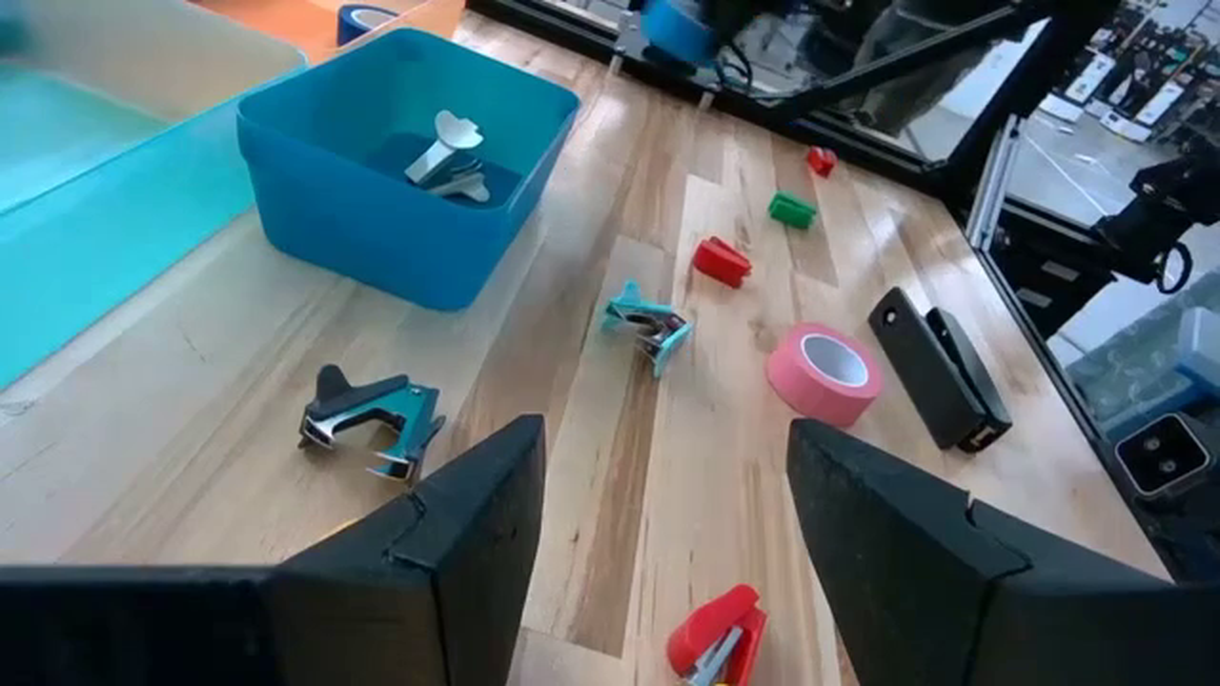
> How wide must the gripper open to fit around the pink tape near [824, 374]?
I'd say 58 mm.
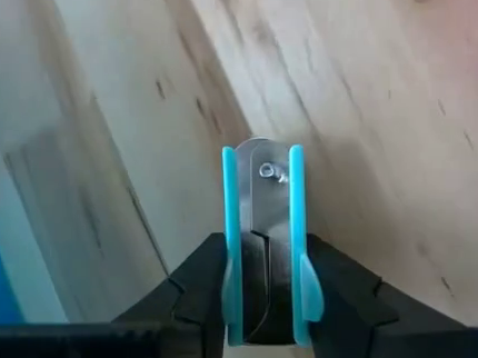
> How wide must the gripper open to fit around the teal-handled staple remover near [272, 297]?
I'd say 20 mm.
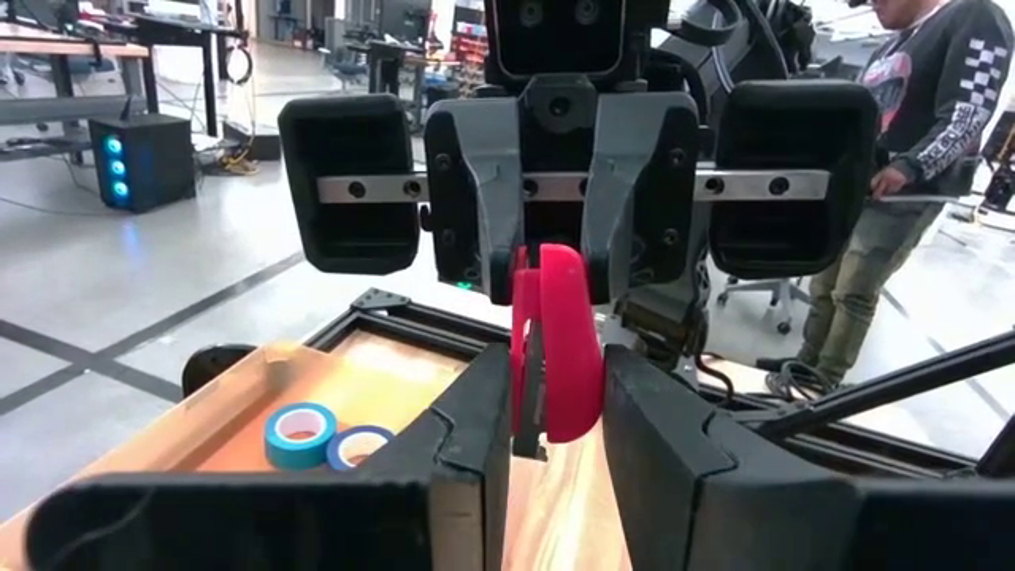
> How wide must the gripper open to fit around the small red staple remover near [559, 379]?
I'd say 18 mm.
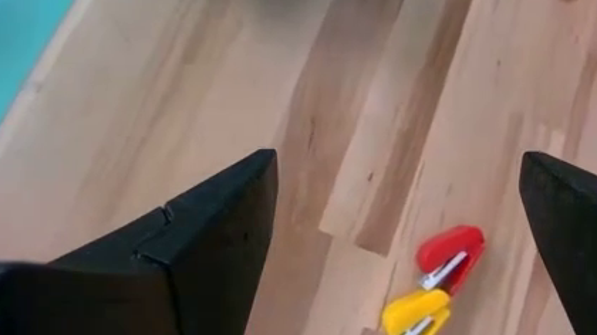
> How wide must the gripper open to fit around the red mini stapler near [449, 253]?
I'd say 29 mm.
